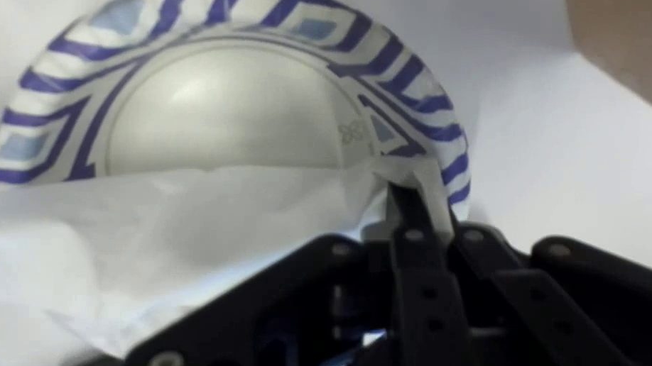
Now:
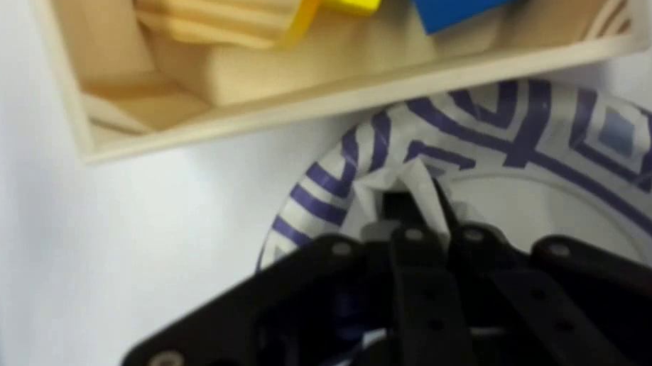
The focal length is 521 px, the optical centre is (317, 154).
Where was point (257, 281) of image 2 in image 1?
on the gripper
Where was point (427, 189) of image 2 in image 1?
moved
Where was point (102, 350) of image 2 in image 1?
out of view
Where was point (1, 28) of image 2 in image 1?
out of view
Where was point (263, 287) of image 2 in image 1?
on the gripper
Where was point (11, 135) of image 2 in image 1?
out of view
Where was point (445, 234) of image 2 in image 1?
on the gripper
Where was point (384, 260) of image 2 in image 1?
on the gripper
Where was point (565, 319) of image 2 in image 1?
on the gripper
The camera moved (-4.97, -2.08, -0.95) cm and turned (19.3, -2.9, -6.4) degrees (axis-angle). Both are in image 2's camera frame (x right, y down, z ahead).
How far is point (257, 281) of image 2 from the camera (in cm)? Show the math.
Match in image 1: it moves with the camera, so can't triangulate
Depth by eye ≈ 10.8 cm
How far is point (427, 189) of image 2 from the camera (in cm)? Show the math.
Match in image 1: it moved, so can't triangulate
Depth by eye ≈ 15.1 cm
